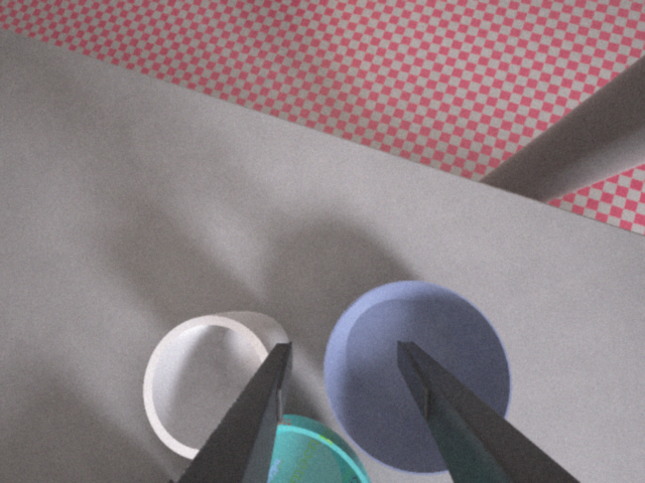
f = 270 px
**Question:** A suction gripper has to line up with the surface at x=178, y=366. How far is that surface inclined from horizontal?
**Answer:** ~87 deg

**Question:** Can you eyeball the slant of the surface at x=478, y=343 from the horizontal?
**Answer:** ~71 deg

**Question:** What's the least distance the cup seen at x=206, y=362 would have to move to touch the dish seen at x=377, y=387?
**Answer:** ~0.8in

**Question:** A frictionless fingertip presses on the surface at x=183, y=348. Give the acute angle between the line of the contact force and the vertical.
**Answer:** ~88 deg

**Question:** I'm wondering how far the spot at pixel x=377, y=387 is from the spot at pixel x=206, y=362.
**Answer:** ~4.4in

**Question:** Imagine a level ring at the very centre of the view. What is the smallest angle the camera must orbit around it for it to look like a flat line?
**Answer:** ~80 deg

